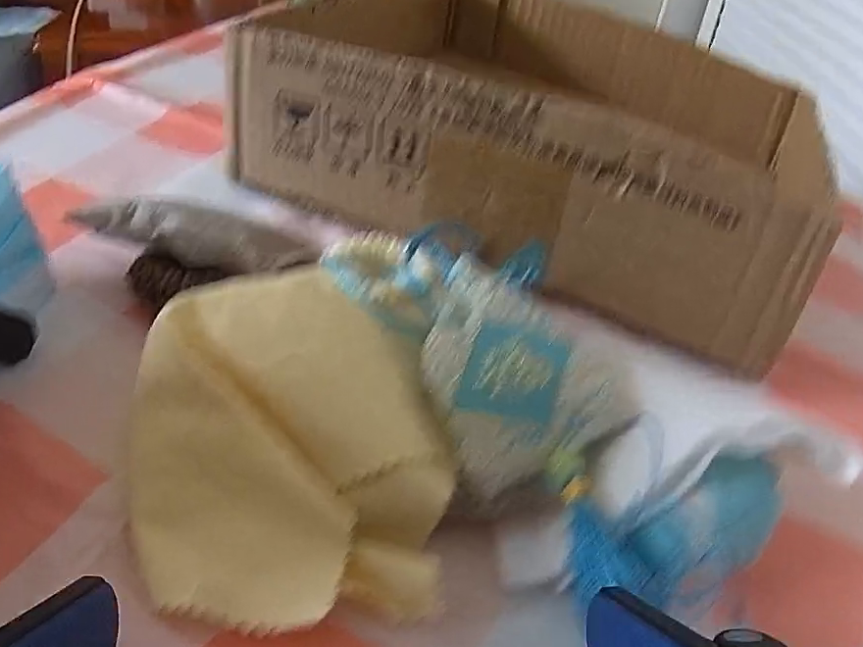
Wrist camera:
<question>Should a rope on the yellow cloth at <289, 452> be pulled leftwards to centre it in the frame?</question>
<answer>No</answer>
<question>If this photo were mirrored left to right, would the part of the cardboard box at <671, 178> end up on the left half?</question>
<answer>Yes</answer>
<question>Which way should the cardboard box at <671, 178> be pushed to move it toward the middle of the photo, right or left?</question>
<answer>Left</answer>
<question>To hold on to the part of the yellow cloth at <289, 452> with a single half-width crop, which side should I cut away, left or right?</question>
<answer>Right</answer>
